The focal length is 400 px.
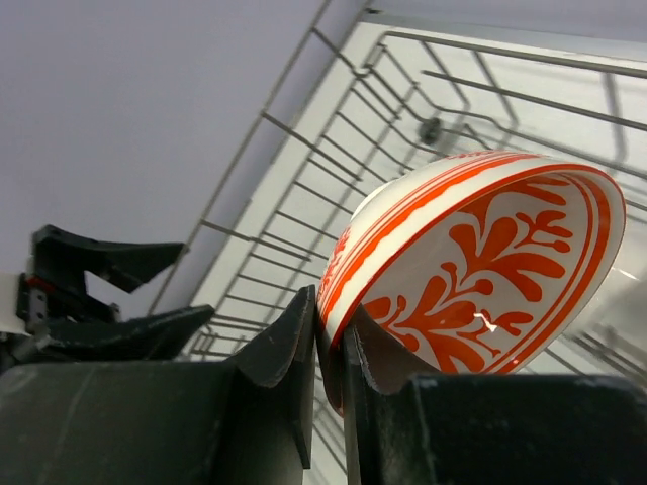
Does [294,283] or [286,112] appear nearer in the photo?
[294,283]

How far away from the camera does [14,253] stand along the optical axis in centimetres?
61.1

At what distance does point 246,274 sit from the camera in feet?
2.316

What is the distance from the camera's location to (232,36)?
0.643 meters

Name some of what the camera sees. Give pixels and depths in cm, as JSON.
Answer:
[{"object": "patterned bowl", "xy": [485, 264], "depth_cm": 17.8}]

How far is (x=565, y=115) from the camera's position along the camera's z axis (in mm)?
432

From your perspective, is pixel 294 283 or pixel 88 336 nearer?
pixel 88 336

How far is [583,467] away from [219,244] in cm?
81.7

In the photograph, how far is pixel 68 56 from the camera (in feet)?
1.758

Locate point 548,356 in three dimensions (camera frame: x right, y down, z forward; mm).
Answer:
(201, 100, 366)

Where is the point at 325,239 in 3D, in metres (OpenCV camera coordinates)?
(-0.010, -0.014, 0.607)

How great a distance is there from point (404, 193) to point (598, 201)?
3.10 inches

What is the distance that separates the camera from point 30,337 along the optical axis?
11.03 inches

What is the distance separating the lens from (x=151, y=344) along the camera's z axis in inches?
12.36

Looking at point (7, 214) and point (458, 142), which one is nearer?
point (458, 142)

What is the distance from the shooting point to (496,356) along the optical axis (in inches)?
7.22

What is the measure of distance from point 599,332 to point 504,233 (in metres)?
0.257

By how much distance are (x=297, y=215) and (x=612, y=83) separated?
449mm
